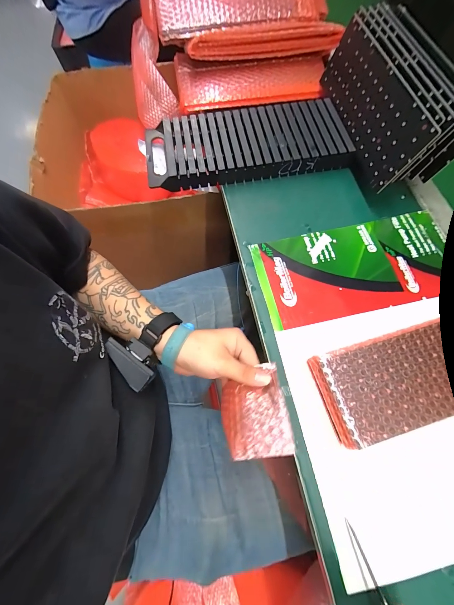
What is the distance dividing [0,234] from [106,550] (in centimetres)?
26.7

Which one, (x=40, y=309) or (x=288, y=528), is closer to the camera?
(x=40, y=309)

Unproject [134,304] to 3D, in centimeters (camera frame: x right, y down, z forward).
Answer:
(-12.1, 0.2, 32.3)

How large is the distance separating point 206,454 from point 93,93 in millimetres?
1282

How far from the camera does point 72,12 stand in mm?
899

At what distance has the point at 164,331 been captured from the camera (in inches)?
11.99

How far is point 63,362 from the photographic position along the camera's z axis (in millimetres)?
210

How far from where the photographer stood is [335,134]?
41.8 centimetres

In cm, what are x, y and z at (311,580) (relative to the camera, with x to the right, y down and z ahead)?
(22.3, 73.5, 67.7)

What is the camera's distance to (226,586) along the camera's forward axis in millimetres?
709

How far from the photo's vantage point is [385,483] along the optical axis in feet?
0.961

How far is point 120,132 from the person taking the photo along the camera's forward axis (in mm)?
857

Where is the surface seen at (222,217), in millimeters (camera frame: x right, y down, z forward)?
(-13, -230, 665)

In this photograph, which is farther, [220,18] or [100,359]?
[220,18]

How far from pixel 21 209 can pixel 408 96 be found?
482mm

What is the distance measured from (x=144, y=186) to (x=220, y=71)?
506 mm

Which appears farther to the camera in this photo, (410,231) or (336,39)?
(336,39)

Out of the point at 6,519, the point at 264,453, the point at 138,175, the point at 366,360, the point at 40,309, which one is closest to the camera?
the point at 6,519

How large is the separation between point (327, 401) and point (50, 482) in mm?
262

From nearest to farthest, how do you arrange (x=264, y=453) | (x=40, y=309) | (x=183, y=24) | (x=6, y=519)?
(x=6, y=519) → (x=40, y=309) → (x=264, y=453) → (x=183, y=24)

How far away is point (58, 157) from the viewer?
3.952ft

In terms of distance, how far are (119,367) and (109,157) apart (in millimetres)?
882

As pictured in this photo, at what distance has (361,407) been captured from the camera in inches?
10.77
